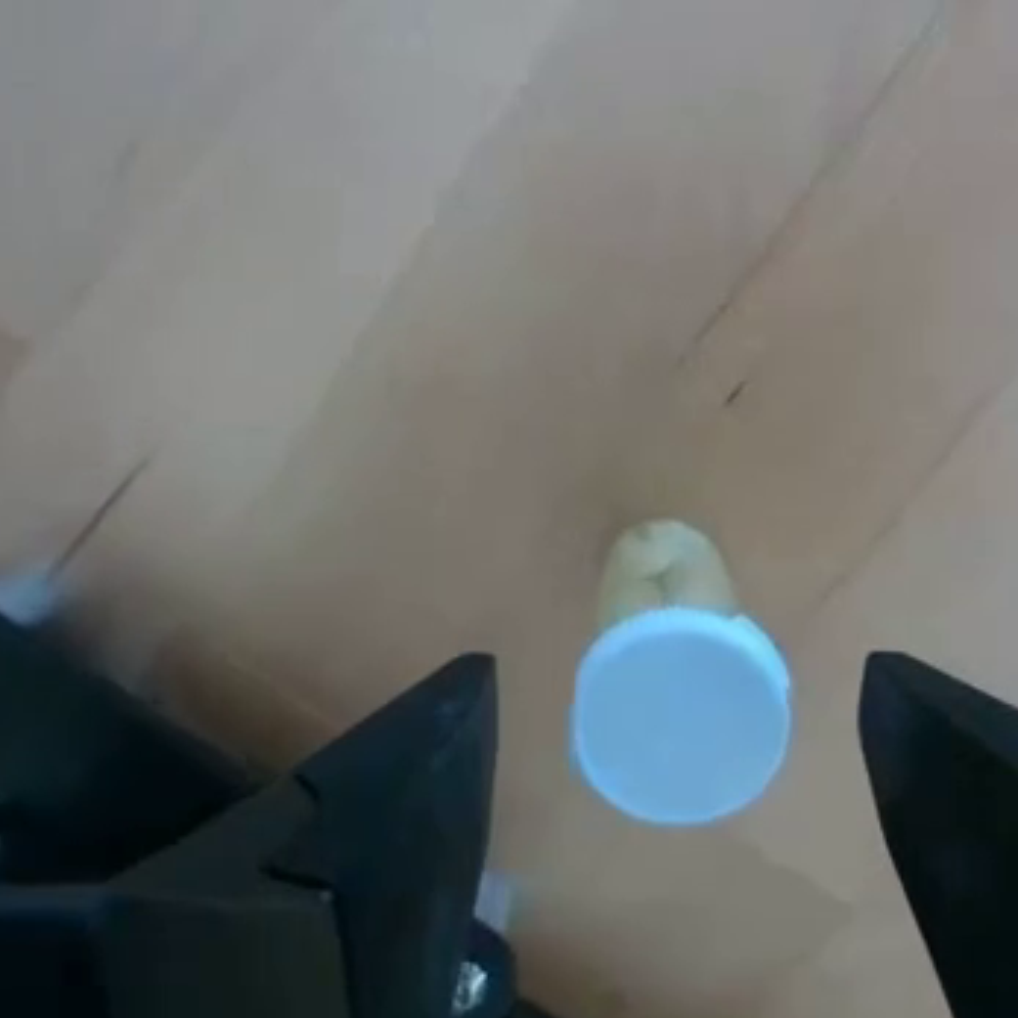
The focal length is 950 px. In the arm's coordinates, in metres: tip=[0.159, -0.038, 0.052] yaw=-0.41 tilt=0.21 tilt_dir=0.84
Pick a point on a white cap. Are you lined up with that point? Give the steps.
White cap: at (682, 679)
Spot straight below the gripper: (669, 701)
Gap right in the image ~ 0.001 m
Gap up in the image ~ 0.004 m
Image right, in the arm's axes = (cos(yaw), sin(yaw)) = (cos(-0.41), sin(-0.41)) = (0.917, -0.399)
Image up, in the arm's axes = (-sin(yaw), cos(yaw)) = (0.399, 0.917)
Move = gap right * image right + gap up * image up = 0.001 * (0.917, -0.399) + 0.004 * (0.399, 0.917) = (0.003, 0.003) m
Goal = tip + move = (0.159, -0.038) + (0.003, 0.003) = (0.162, -0.035) m
Length of the move = sqrt(0.003**2 + 0.003**2) = 0.004 m
Lined up (within 0.02 m)? 0.004 < 0.02, so yes
